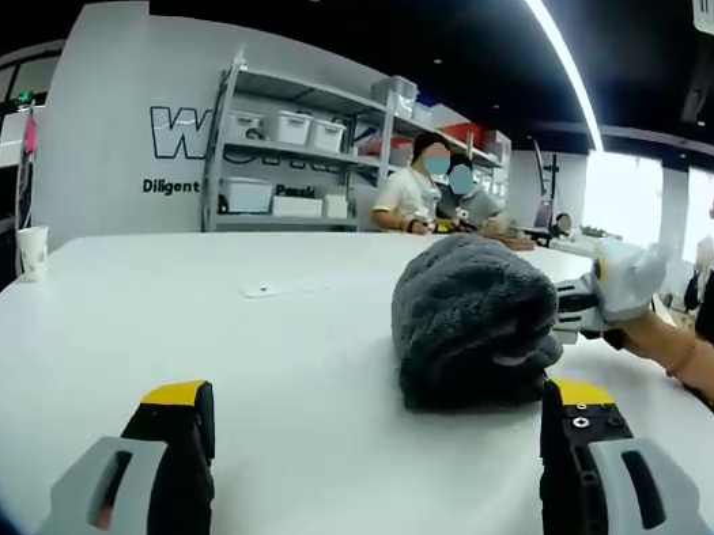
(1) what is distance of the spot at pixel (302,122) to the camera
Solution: 6.4 ft
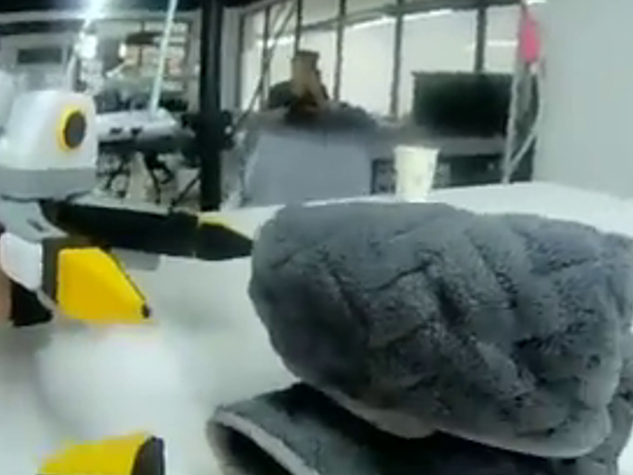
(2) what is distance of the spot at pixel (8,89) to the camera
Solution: 0.8 ft
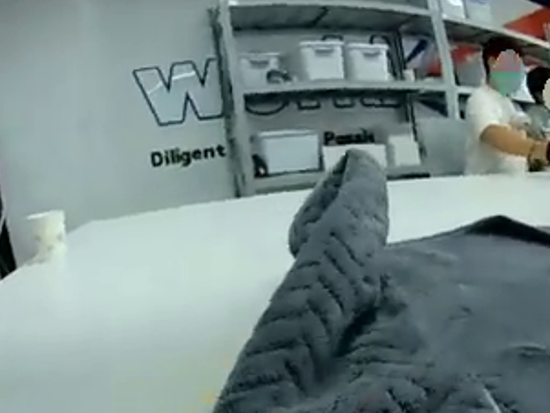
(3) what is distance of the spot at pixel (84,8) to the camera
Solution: 7.8 ft
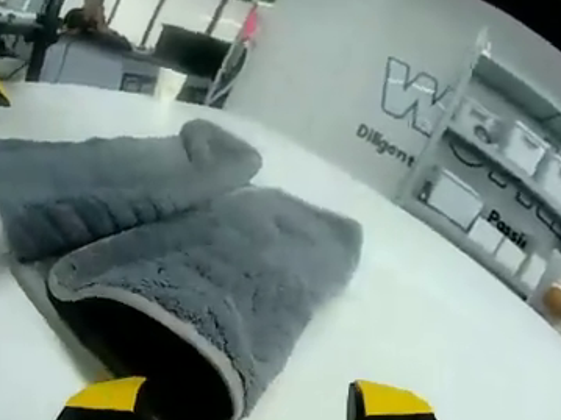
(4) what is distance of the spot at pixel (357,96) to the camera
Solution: 8.4 ft
